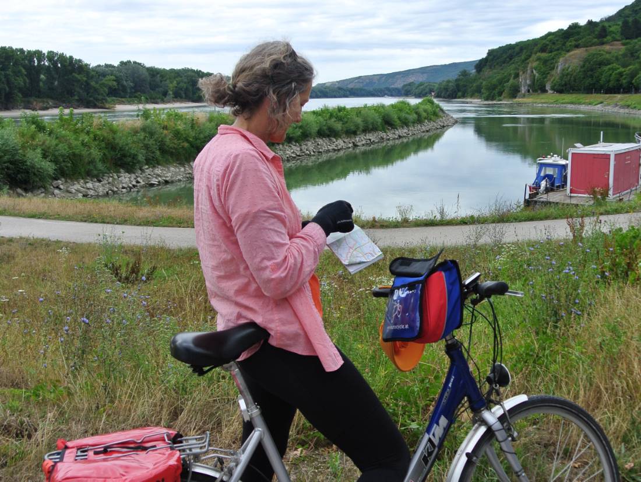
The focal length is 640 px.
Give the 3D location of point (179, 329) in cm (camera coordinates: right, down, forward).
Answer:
(-115, 72, 519)

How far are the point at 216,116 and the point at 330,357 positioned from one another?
160ft

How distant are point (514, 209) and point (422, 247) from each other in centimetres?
1007

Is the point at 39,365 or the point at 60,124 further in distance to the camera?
the point at 60,124

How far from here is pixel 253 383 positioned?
236 cm

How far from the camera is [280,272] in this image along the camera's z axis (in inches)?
75.9

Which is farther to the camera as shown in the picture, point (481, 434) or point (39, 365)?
point (39, 365)

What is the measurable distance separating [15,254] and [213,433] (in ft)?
32.4

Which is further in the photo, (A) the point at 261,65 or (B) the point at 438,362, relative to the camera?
(B) the point at 438,362

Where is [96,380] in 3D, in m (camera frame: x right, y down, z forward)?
(-1.31, 0.81, 3.74)

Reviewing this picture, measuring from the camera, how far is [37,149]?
31781 millimetres

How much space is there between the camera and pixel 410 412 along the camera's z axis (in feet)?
11.5

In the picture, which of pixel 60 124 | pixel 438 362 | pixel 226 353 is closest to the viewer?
pixel 226 353

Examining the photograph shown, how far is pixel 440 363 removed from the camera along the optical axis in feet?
12.8

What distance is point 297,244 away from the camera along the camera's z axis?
2.00 m

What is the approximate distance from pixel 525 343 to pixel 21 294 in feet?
22.2

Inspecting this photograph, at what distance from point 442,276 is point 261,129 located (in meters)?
0.77

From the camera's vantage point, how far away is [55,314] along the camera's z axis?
5926 millimetres

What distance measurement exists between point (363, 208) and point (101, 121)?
74.3ft

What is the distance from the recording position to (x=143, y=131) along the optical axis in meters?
42.4

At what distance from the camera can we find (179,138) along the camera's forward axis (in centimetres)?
4488

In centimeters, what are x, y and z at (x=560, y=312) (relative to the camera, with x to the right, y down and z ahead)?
(175, 52, 468)

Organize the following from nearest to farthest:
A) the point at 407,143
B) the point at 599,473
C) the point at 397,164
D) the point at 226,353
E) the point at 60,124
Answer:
the point at 226,353, the point at 599,473, the point at 60,124, the point at 397,164, the point at 407,143
